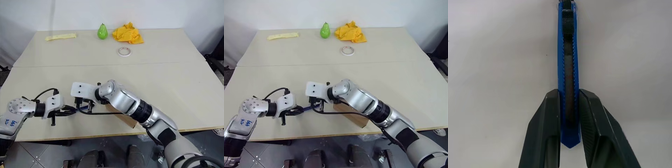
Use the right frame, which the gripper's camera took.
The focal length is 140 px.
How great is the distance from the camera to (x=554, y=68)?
0.351ft

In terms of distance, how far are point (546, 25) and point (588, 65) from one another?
0.046m

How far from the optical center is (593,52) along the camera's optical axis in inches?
4.23

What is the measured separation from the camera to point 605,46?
0.107 m

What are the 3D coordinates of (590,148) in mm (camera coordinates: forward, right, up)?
(64, 15, -30)

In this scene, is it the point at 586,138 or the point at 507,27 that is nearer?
the point at 586,138

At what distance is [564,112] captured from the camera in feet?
0.297

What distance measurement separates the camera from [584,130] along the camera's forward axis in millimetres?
74

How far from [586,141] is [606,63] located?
0.199ft

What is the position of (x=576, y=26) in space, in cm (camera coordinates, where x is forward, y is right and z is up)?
(11.0, 1.4, 4.7)

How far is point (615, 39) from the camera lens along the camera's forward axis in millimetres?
107

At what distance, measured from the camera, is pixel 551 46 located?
0.109 meters

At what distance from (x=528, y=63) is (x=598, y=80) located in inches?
2.19

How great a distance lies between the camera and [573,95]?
9.2 centimetres

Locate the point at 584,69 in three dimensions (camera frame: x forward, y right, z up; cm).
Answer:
(10.6, 2.0, 1.1)

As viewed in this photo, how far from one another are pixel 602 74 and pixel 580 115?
0.040 metres

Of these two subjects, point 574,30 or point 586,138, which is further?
point 574,30

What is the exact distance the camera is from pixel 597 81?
105 mm

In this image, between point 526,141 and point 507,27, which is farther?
point 507,27
